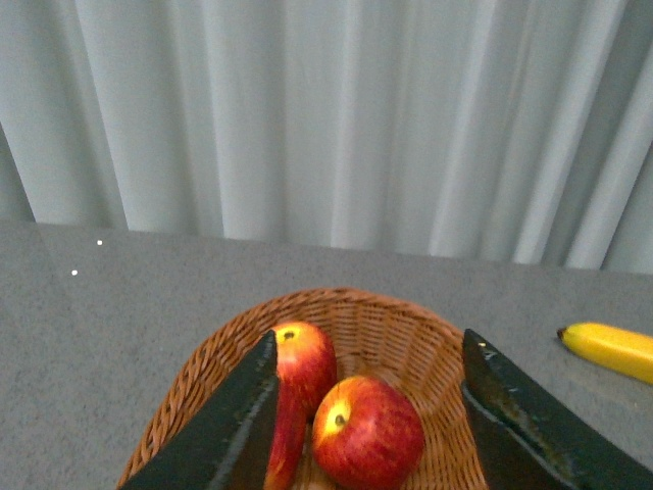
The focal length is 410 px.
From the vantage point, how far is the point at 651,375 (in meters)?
0.374

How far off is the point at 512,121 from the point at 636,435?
35.5 centimetres

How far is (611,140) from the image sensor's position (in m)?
0.485

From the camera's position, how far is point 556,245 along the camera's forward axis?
56.9 centimetres

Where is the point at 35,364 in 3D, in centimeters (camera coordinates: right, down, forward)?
(-27.1, 10.6, 37.6)

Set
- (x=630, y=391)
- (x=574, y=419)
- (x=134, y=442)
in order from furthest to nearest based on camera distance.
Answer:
(x=630, y=391), (x=134, y=442), (x=574, y=419)

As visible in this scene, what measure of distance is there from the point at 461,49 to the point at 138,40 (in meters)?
0.386

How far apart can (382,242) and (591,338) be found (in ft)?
0.946

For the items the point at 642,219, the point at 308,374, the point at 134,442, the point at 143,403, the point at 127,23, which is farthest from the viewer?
the point at 642,219

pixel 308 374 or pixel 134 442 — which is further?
pixel 134 442

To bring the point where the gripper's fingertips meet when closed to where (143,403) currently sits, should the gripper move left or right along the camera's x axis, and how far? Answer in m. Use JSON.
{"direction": "left", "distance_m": 0.163}

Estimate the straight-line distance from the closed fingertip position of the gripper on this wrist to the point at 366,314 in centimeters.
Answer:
27.1

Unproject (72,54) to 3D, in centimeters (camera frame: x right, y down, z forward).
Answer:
(-34.0, -26.4, 54.1)

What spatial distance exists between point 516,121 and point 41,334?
0.587 meters

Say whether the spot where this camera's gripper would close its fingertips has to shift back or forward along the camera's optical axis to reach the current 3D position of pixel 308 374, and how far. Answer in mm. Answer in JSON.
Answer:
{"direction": "forward", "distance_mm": 185}

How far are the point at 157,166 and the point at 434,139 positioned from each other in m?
0.380

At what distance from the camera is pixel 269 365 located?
87 mm

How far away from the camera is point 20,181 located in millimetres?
624

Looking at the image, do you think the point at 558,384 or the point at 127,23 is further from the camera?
the point at 127,23

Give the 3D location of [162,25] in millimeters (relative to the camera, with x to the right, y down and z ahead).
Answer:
(-201, -278, 497)

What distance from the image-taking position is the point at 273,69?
0.504 metres

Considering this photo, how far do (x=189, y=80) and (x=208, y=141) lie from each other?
0.261 ft

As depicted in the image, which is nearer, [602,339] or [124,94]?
[602,339]

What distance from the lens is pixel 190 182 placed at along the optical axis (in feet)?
1.990

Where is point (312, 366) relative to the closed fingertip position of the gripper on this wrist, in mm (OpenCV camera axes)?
(-18, 61, 188)

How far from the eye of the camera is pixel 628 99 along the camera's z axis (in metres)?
0.459

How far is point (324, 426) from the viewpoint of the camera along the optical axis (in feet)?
0.842
